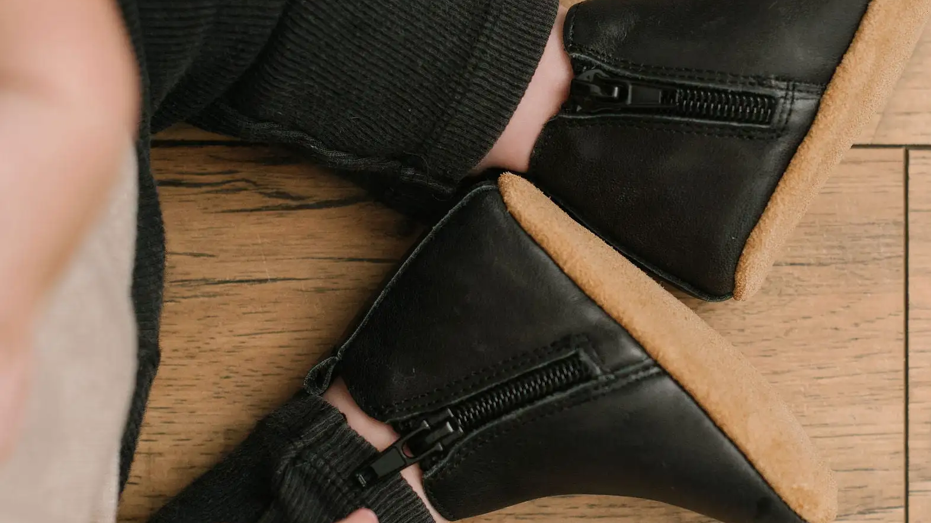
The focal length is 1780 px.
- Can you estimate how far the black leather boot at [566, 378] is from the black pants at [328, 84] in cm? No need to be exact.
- 13 cm.
